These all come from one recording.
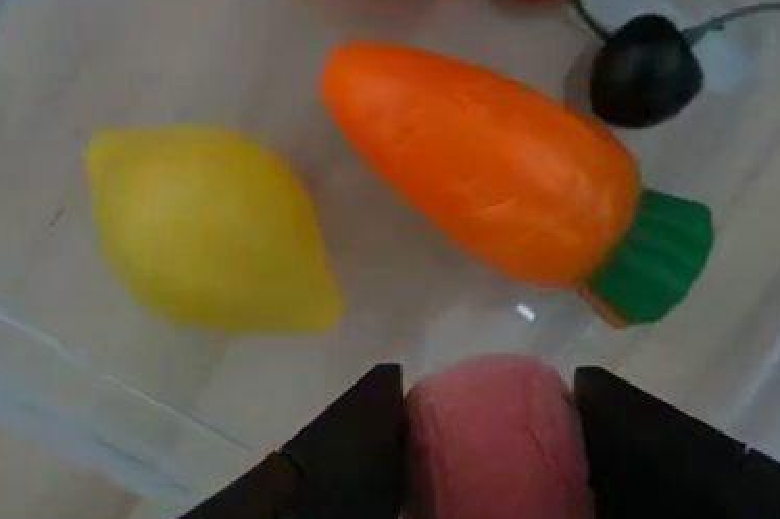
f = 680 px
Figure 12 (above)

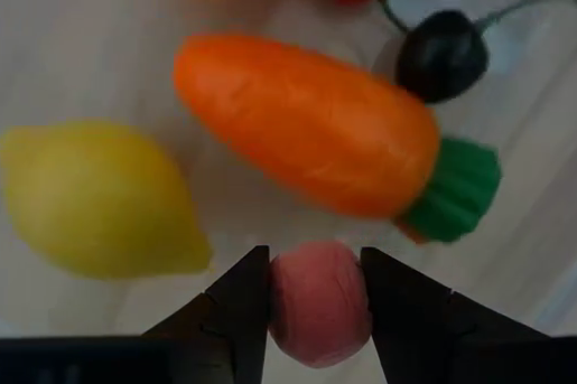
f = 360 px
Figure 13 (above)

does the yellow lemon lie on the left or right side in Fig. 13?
left
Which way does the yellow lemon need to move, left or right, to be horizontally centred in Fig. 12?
right
